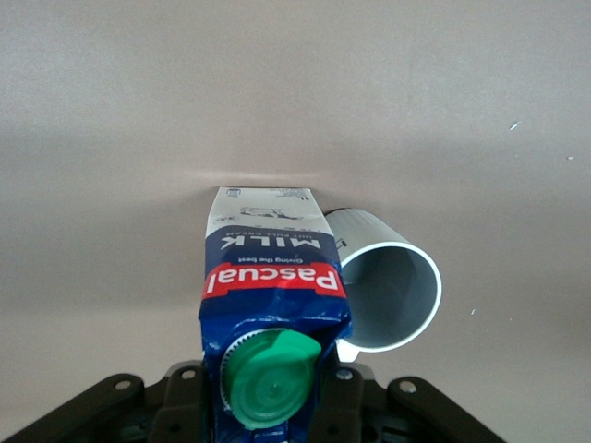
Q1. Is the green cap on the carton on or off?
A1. The green cap is on the carton.

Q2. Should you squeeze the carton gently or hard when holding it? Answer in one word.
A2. Gently

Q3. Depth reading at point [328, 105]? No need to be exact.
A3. ~288 mm.

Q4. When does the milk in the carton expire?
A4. I can't tell the expiry date from this photo.

